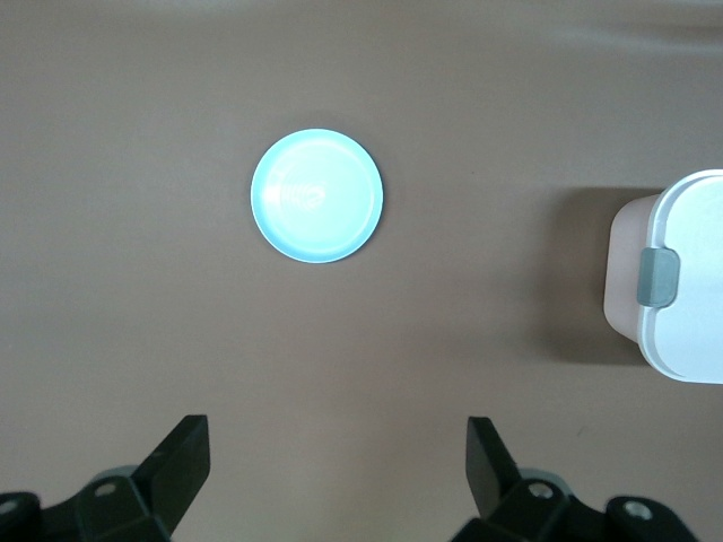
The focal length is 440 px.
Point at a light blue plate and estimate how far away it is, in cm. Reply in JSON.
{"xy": [318, 195], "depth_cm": 62.3}
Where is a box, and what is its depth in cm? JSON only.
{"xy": [689, 283], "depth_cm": 47.6}
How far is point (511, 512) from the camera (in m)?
0.097
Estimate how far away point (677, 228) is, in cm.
47.0
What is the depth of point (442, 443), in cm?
66.9
